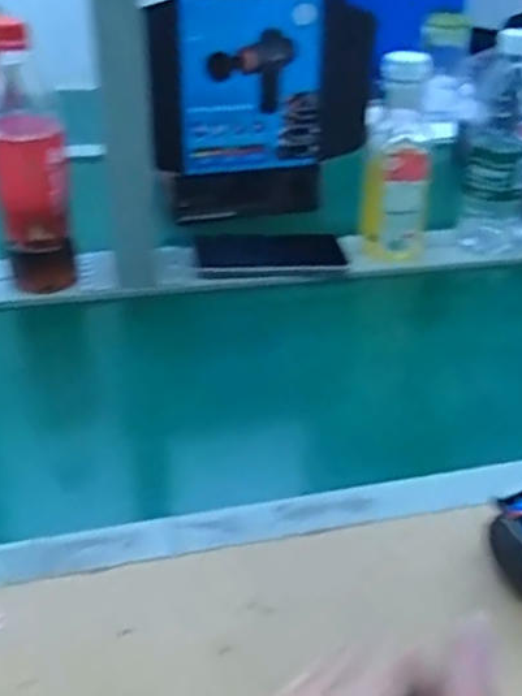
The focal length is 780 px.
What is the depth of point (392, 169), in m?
0.761
